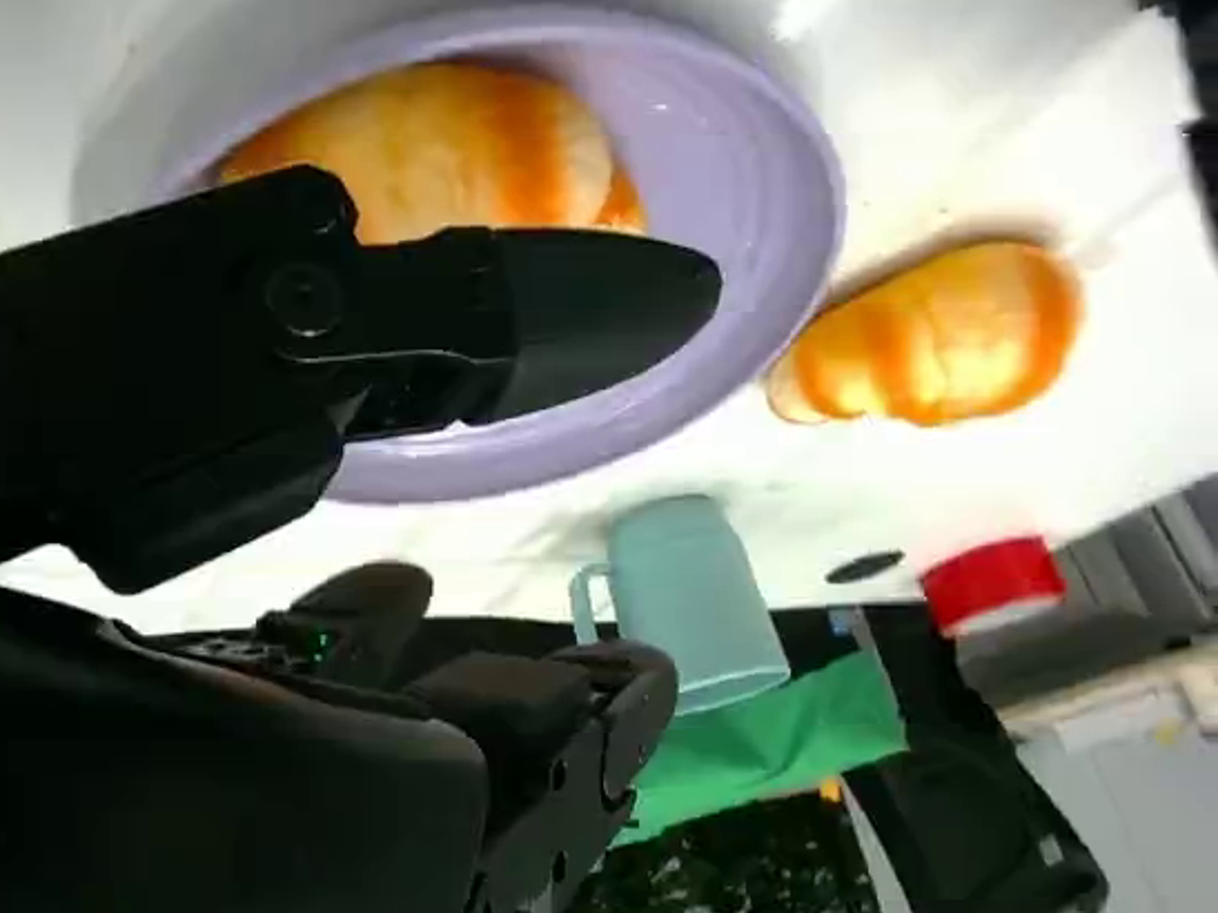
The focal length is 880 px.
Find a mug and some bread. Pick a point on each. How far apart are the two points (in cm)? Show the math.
Mug: pixel (680, 582), depth ≈ 43.3 cm
Bread: pixel (439, 145), depth ≈ 17.9 cm
Difference across the image ≈ 14.4 cm
Depth difference = 43.3 - 17.9 = 25.4 cm
Total distance = sqrt(difference across the image^2 + depth difference^2) = sqrt(14.4^2 + 25.4^2) = 29.2 cm
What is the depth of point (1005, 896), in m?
1.113
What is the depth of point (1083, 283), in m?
0.325
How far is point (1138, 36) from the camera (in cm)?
22.2
